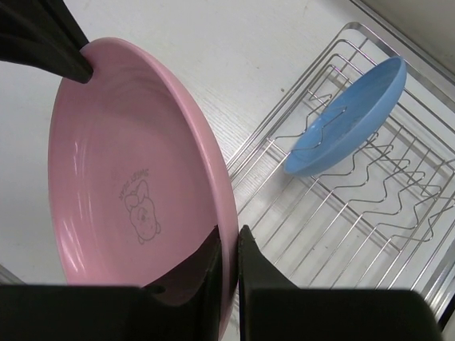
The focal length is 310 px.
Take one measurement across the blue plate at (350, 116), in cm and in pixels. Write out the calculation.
Physical size ≈ 17.1 cm
Edges: (294, 175), (405, 64)
Apparent size = sqrt((405 - 294)^2 + (175 - 64)^2) = 157 px
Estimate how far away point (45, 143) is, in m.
0.471
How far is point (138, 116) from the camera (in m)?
0.192
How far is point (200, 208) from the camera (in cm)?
17.1
